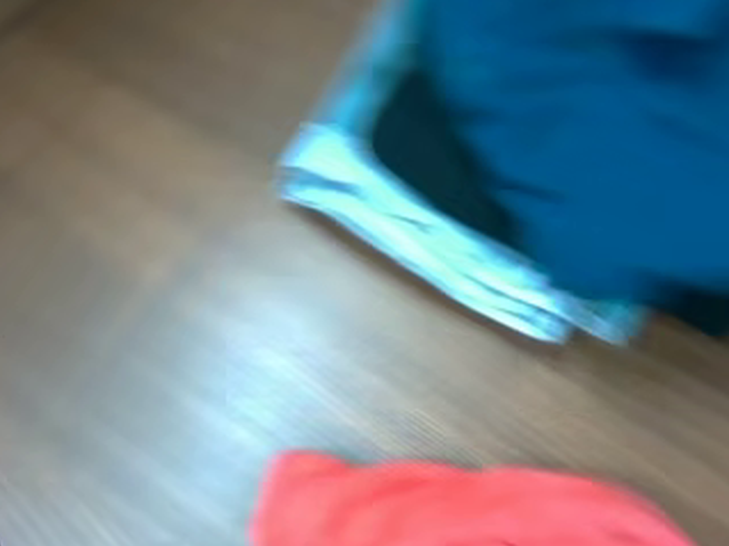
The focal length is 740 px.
Point (60, 323) lies at roughly 47.0cm from the camera.
The extra depth of point (195, 167) over point (549, 202) is 14.4cm.
Taking depth into account, point (60, 323) and point (279, 378) are 14.9cm apart.
Between point (14, 113) and point (195, 167), the distance is 15.4cm.
Relative to the camera, point (305, 97) sits at a depth of 53.0cm.
